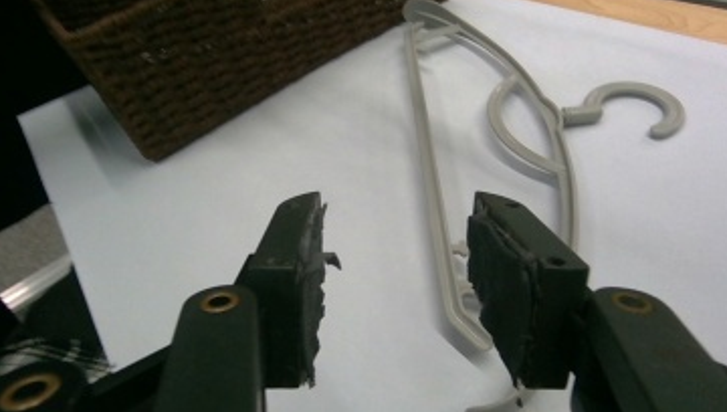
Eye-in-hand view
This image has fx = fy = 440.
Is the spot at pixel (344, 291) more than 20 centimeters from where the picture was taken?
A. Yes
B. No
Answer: A
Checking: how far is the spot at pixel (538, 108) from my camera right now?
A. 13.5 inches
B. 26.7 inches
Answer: A
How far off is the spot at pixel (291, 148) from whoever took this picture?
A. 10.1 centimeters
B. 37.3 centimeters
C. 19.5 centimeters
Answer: B
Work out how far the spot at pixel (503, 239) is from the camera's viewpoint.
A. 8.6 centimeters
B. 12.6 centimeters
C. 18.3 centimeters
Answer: A
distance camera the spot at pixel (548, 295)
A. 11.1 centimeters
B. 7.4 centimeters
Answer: B
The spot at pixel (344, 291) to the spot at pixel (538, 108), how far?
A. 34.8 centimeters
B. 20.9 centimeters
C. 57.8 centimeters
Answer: B
